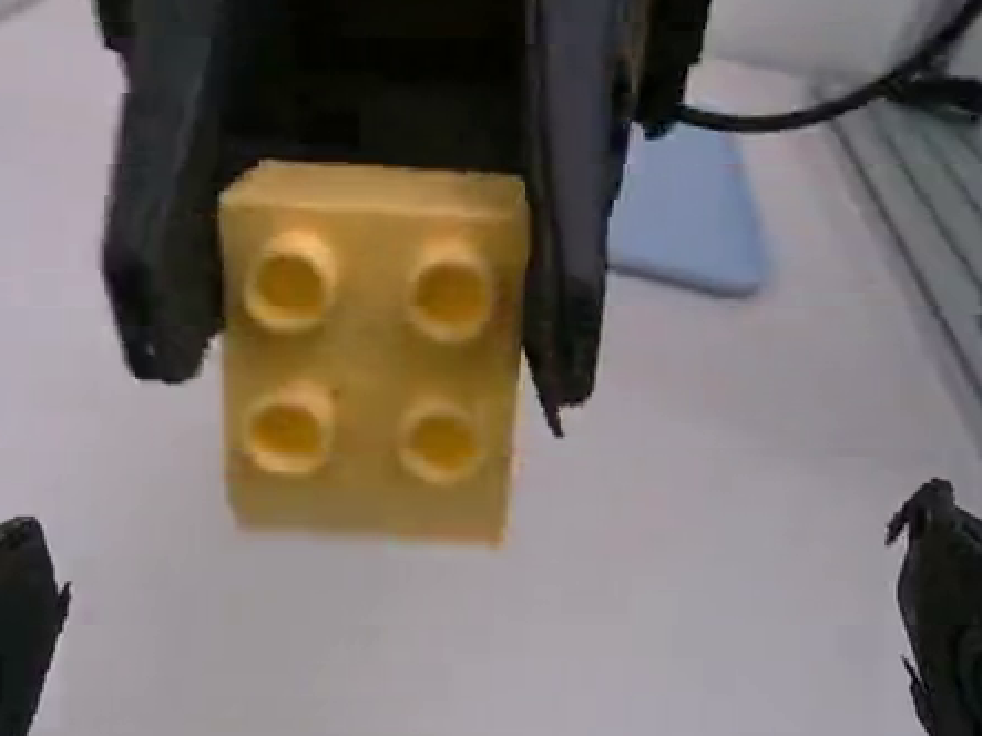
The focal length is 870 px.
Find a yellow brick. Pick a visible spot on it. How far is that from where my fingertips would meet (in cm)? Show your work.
Where the fingertips would meet: pixel (478, 557), depth ≈ 9.5 cm
Yellow brick: pixel (375, 351), depth ≈ 8.7 cm
Ahead = object depth - fingertip depth = 8.7 - 9.5 = -0.8 cm
Right of the fingertips ≈ -1.0 cm
Down from the fingertips ≈ -2.4 cm
Straight-line distance = sqrt(ahead^2 + right^2 + down^2) = sqrt((-0.8)^2 + (-1.0)^2 + (-2.4)^2) = 2.7 cm
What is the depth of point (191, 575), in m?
0.312
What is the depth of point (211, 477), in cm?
35.0
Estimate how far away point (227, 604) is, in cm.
30.5
